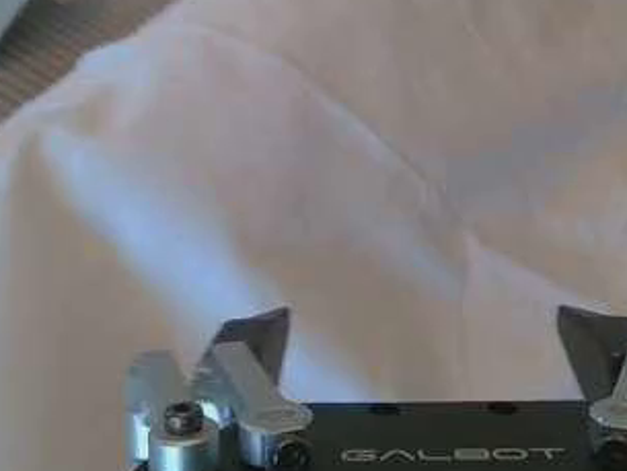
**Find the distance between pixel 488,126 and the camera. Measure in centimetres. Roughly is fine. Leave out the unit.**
36

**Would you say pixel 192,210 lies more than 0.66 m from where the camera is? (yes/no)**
No

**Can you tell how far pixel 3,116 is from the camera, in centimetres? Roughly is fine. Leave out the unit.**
56

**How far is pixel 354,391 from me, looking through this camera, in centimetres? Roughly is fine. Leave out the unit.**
27

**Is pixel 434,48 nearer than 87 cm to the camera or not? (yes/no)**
Yes

